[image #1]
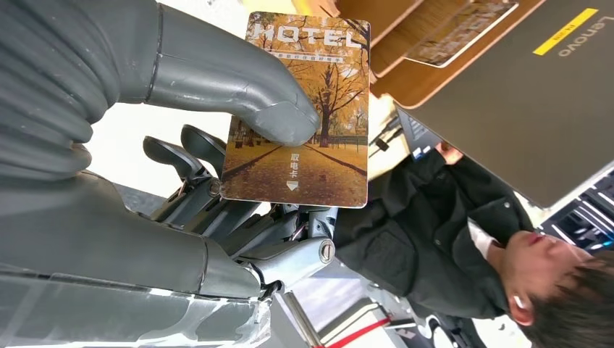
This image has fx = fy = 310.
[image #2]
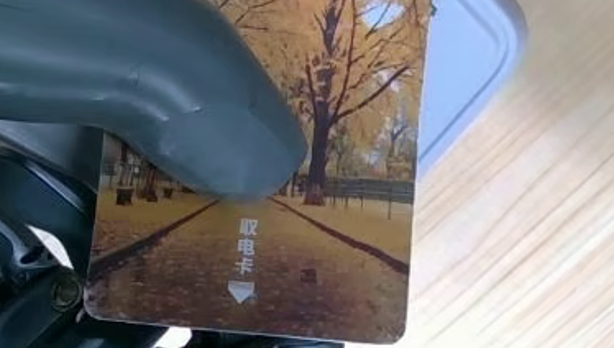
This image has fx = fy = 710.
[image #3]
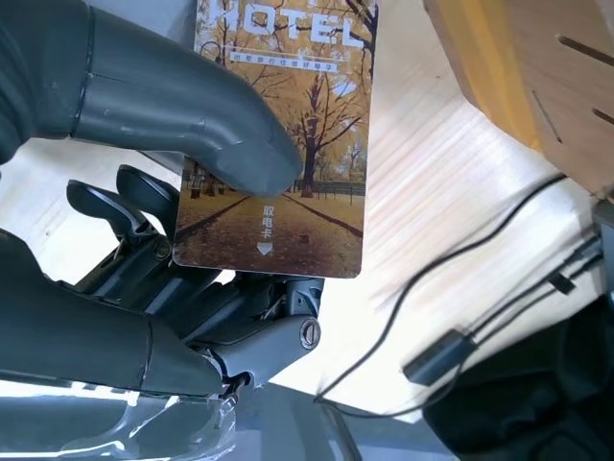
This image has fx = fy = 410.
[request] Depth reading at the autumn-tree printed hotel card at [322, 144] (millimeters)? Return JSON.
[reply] {"result_mm": 130}
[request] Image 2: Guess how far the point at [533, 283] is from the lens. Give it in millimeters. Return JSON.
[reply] {"result_mm": 244}
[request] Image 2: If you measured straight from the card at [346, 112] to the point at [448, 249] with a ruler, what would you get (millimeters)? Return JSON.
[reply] {"result_mm": 108}
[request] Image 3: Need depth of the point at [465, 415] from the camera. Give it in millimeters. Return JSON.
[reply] {"result_mm": 463}
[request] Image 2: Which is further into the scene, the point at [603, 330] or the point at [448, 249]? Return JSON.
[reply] {"result": "point at [603, 330]"}
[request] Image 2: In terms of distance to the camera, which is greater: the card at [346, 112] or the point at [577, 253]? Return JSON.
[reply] {"result": "point at [577, 253]"}
